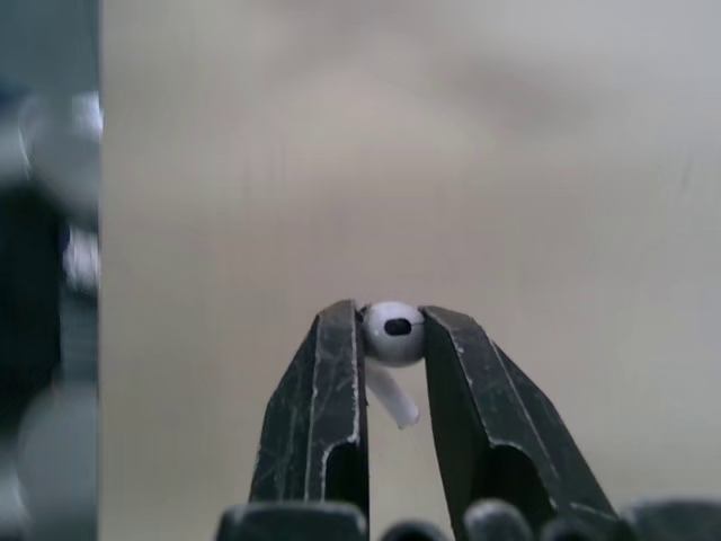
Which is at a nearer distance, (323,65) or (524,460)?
(524,460)

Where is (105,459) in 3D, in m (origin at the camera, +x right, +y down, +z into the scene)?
(-0.096, 0.070, 0.162)

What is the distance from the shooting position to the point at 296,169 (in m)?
0.20

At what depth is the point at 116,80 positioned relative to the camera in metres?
0.23

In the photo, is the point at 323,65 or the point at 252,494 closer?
the point at 252,494

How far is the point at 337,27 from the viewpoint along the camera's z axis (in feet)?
0.75

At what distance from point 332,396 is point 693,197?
19.5cm

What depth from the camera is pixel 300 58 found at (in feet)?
0.74

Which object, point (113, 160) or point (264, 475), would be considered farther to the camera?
point (113, 160)

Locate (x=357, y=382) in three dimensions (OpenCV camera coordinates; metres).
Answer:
(-0.001, 0.017, 0.066)

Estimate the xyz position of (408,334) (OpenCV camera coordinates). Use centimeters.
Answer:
(0.9, 1.3, 9.2)

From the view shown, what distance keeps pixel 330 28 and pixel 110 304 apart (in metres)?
0.17

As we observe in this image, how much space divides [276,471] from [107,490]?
14.2 cm

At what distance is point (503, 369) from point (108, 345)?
0.17 metres

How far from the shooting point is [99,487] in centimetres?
15.9

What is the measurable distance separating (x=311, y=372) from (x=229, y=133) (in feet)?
0.57

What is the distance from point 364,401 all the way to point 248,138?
175 mm

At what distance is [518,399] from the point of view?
65 mm

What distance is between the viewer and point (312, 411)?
0.203 feet

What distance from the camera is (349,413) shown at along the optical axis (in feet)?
0.20

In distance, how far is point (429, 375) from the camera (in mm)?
92
